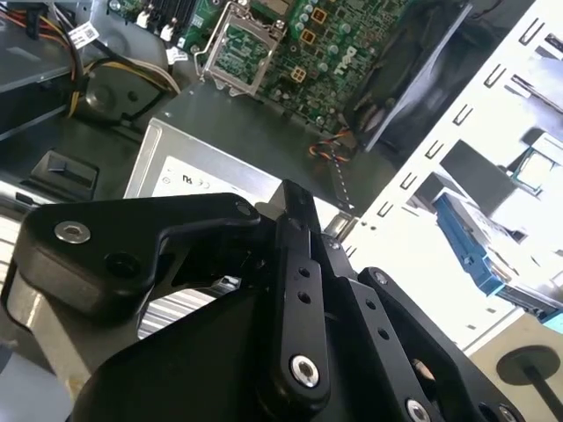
<question>camera to pixel <192, 63> distance pls
(in cm)</question>
<answer>32.6</answer>
<question>How far is pixel <58, 43> from me, looking through this camera? (in cm)</question>
<answer>30.1</answer>
<question>Distance from pixel <222, 229> to pixel <58, 43>? (in cm)</question>
<answer>30.9</answer>
<question>Estimate how far from the lens pixel <314, 56> is. (in cm)</question>
<answer>31.2</answer>
<question>So which is further, pixel <498, 204> or pixel <67, 214>?</question>
<answer>pixel <498, 204></answer>
<question>Estimate the distance from the camera to pixel <468, 398>. (in cm)</question>
<answer>7.6</answer>
<question>Estimate the camera's range to pixel <222, 229>. (in cm)</question>
<answer>9.9</answer>
